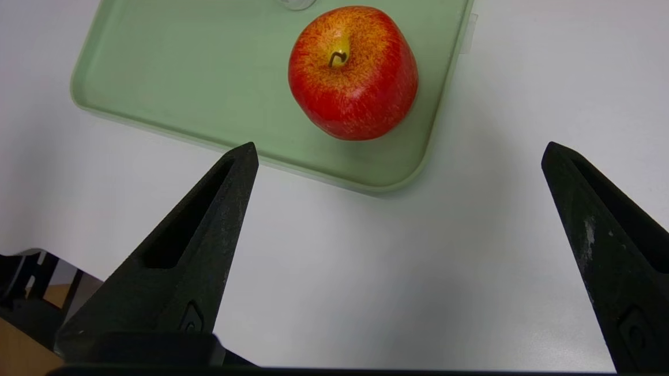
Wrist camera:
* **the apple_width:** 2.8 inches
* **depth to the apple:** 8.2 inches
